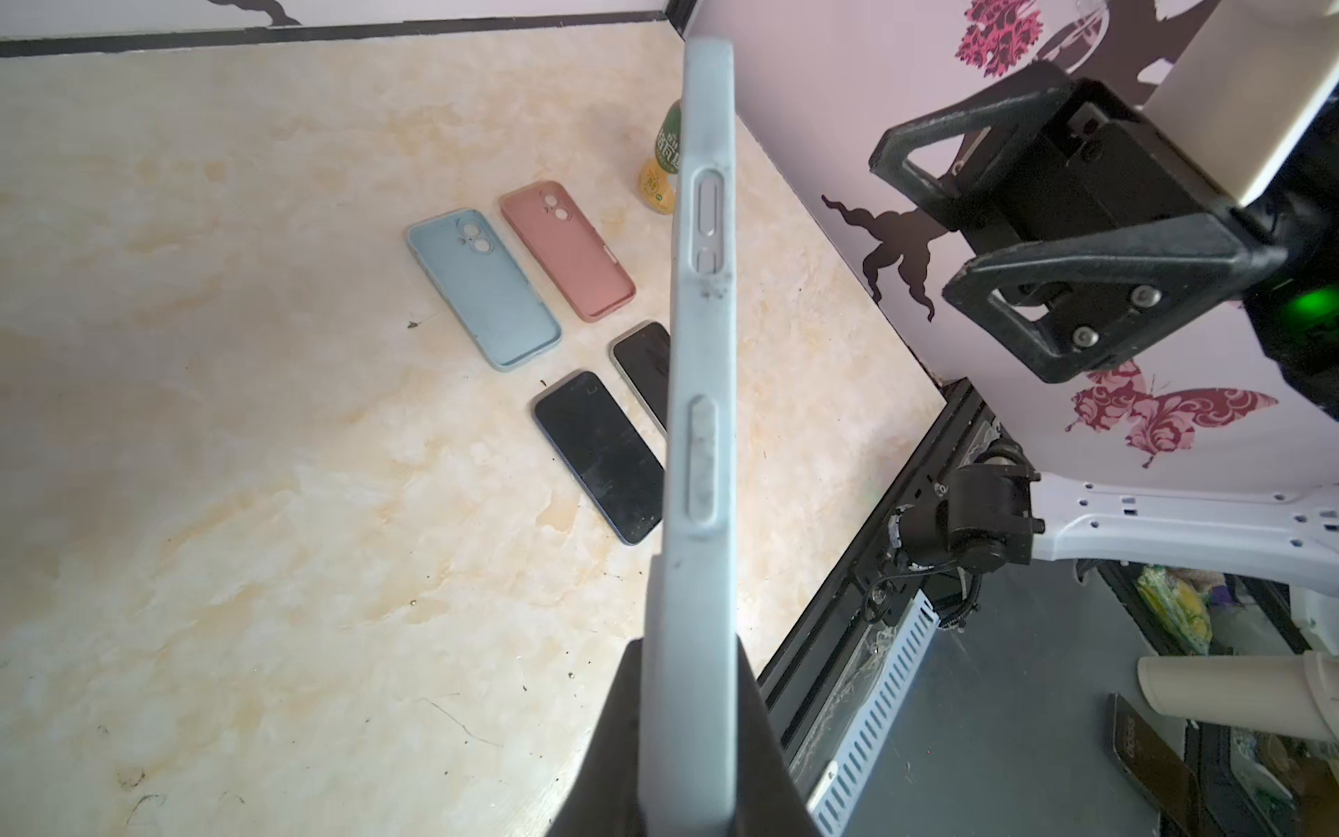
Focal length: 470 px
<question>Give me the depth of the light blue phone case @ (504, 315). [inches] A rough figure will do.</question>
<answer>About 17 in.</answer>
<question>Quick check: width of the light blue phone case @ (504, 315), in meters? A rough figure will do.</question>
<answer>0.07 m or so.</answer>
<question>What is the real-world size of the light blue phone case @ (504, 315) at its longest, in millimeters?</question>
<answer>Maybe 152 mm.</answer>
